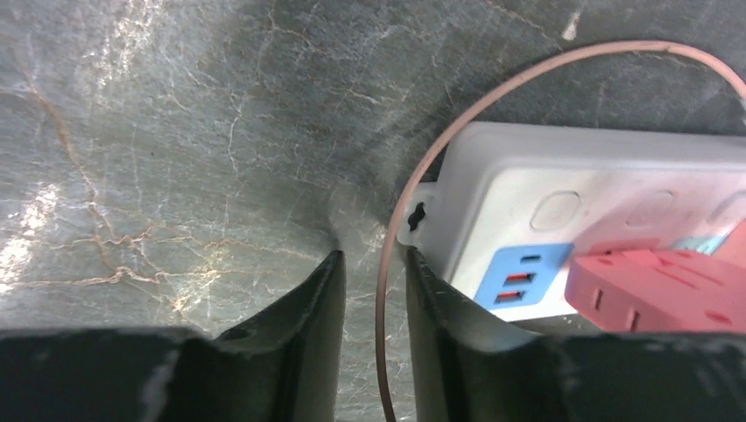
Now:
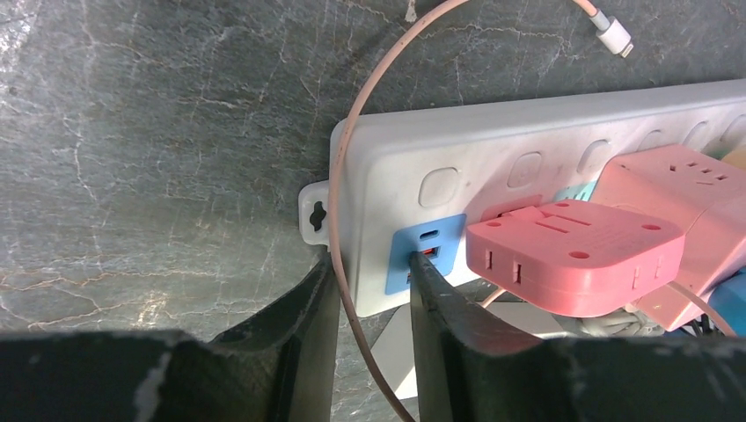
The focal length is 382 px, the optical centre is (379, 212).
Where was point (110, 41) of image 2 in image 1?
[287, 28]
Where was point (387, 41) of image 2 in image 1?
[538, 57]
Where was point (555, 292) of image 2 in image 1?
hidden
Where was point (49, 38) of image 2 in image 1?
[240, 20]
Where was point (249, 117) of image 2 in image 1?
[388, 115]
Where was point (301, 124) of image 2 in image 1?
[433, 128]
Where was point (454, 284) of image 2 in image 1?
[547, 316]
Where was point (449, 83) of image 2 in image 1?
[589, 107]
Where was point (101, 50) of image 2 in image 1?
[278, 35]
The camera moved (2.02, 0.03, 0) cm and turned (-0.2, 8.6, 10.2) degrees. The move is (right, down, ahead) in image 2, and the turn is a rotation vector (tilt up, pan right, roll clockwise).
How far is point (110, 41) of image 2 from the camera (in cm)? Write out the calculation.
Match in image 1: (287, 28)
Lens distortion: small
Corrected for the turn = (287, 28) rotated by (0.2, -8.6, -10.2) degrees = (190, 42)
Disparity in x = 190 - 110 = 80 px
Pixels from centre = 190 - 379 = -189 px
Depth = (focal length * move right - pixels from centre * move ahead) / disparity = (382 * 2.02 - (-189) * 0) / 80 = (771.64 - 0) / 80 = 771.64 / 80 = 9.6 cm
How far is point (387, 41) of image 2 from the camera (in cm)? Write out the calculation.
Match in image 1: (538, 57)
Lens distortion: small
Corrected for the turn = (538, 57) rotated by (0.2, -8.6, -10.2) degrees = (447, 43)
Disparity in x = 447 - 387 = 60 px
Pixels from centre = 447 - 379 = 68 px
Depth = (focal length * move right - pixels from centre * move ahead) / disparity = (382 * 2.02 - 68 * 0) / 60 = (771.64 - 0) / 60 = 771.64 / 60 = 12.9 cm
